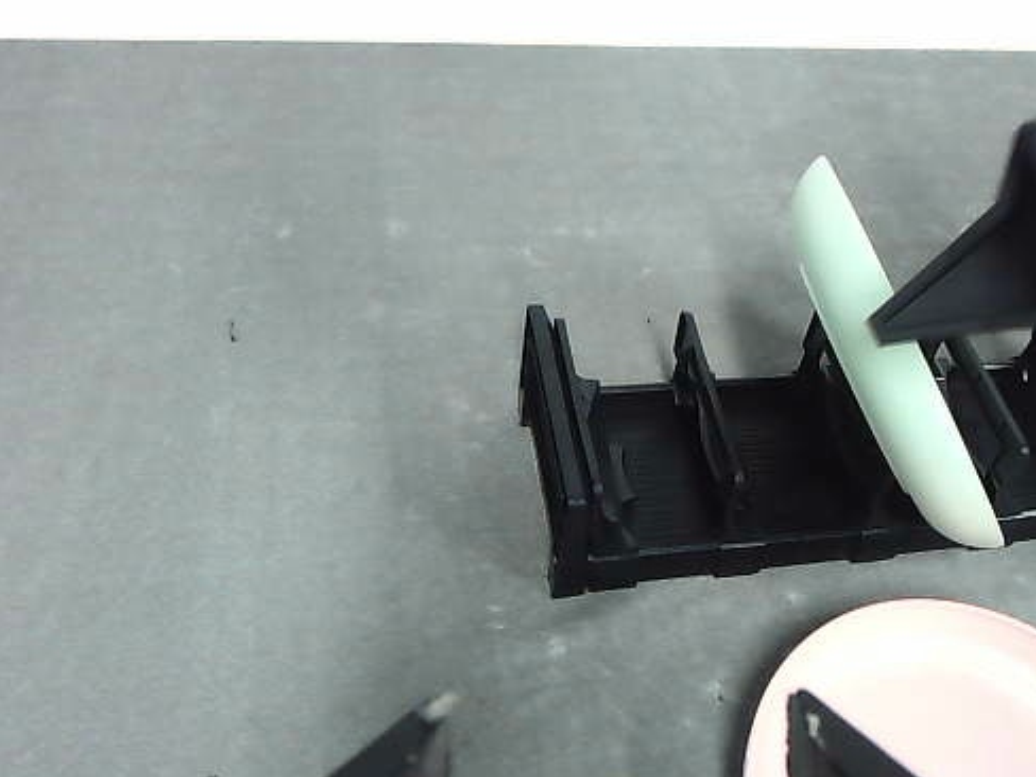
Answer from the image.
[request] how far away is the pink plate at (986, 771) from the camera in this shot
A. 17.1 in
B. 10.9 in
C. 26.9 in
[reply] A
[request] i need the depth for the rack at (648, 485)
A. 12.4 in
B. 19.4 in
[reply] B
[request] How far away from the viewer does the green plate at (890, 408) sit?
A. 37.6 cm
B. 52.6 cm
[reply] A
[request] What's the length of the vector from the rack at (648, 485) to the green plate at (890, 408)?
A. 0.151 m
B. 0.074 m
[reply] A
